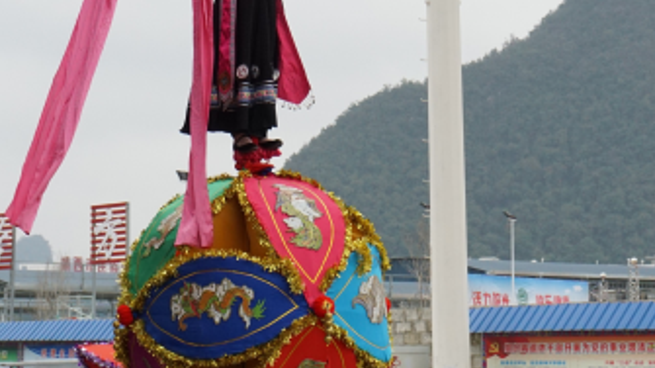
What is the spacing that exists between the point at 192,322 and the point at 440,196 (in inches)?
246

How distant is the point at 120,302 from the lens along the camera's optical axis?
6327 millimetres

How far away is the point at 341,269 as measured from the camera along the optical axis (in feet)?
20.1

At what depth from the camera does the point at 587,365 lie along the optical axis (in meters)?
20.8

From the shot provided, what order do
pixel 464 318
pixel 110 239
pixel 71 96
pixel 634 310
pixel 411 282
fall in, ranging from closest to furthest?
pixel 71 96 < pixel 464 318 < pixel 634 310 < pixel 110 239 < pixel 411 282

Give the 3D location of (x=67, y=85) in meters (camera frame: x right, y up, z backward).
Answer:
(-1.07, 0.41, -5.70)

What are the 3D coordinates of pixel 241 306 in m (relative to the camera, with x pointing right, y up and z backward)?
(-0.36, -0.52, -5.91)

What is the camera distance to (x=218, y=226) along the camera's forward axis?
241 inches

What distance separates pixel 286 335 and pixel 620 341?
15320mm

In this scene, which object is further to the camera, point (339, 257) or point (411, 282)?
point (411, 282)

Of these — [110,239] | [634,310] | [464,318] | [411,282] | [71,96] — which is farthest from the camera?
[411,282]

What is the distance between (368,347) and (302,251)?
576 millimetres

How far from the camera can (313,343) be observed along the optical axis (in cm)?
598

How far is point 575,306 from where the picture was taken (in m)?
21.0

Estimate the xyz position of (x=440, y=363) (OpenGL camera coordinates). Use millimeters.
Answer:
(1000, -1575, -12285)

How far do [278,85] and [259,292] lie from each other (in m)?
1.19

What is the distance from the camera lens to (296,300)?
5939 mm

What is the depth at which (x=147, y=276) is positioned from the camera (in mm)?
6244

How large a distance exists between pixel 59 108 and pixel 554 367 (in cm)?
1649

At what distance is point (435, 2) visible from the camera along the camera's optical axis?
1178 centimetres

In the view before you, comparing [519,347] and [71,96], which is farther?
[519,347]

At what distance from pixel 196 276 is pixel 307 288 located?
19.0 inches

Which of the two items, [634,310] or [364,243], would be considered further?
[634,310]
